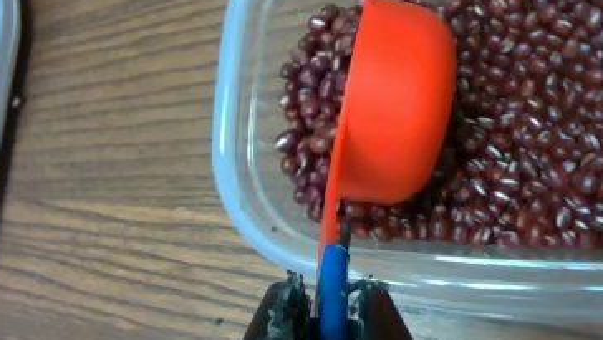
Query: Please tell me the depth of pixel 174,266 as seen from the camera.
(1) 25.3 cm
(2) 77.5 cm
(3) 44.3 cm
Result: (1)
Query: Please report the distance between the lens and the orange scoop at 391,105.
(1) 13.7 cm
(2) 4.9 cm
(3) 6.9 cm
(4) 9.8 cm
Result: (1)
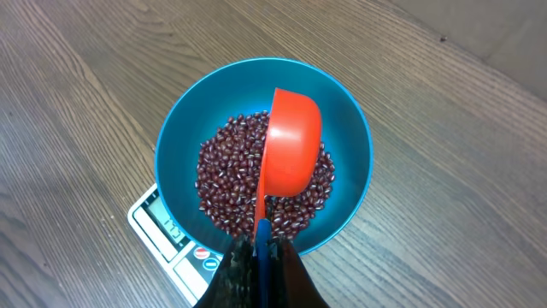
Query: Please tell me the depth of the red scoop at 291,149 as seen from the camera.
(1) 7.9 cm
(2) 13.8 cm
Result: (2)
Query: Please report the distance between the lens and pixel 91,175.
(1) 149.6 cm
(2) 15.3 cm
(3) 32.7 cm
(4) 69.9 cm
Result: (3)
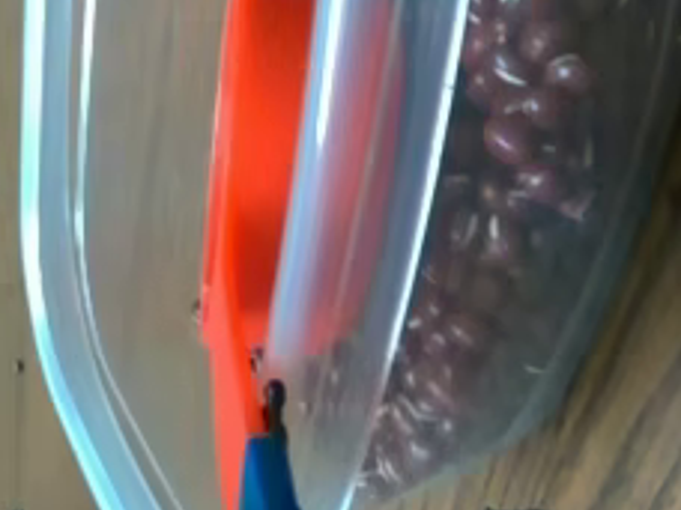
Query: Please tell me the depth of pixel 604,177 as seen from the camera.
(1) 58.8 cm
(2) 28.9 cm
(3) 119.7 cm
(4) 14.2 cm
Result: (4)
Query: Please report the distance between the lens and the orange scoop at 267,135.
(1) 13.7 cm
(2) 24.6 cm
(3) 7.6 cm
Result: (1)
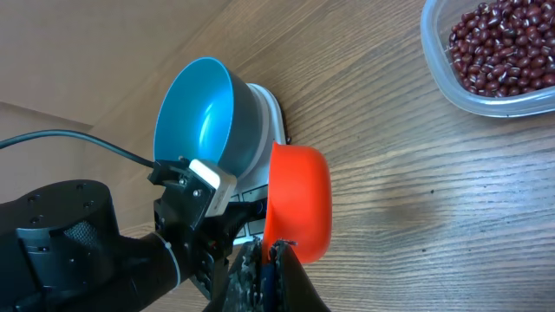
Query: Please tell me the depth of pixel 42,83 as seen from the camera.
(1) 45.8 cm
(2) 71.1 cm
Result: (2)
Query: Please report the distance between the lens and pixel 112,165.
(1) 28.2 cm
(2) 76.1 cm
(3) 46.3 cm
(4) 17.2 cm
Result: (2)
